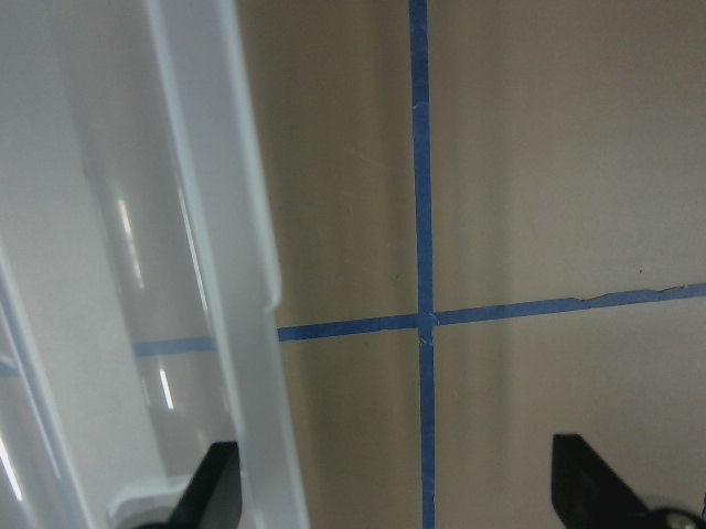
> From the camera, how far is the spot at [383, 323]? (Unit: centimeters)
around 33.4cm
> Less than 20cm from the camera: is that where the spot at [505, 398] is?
no
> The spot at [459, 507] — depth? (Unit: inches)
around 15.4in
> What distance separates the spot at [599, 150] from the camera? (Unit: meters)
around 0.316m
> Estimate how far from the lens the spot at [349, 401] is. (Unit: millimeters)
around 350mm
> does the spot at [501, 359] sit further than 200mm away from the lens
yes
